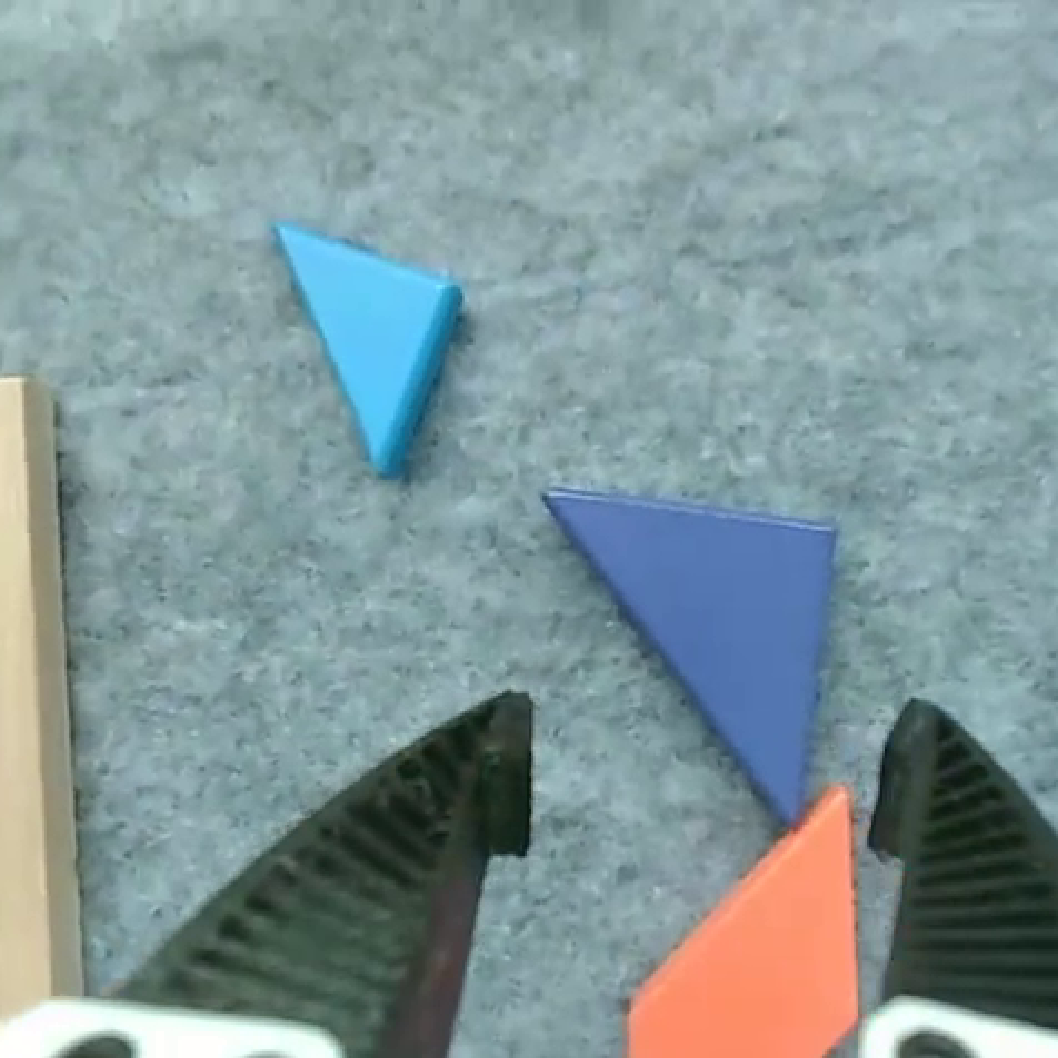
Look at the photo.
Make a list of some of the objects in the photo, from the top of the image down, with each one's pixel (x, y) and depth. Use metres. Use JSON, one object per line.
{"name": "dark blue triangle block", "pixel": [385, 327], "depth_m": 0.165}
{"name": "dark blue triangle block", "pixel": [736, 603], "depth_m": 0.156}

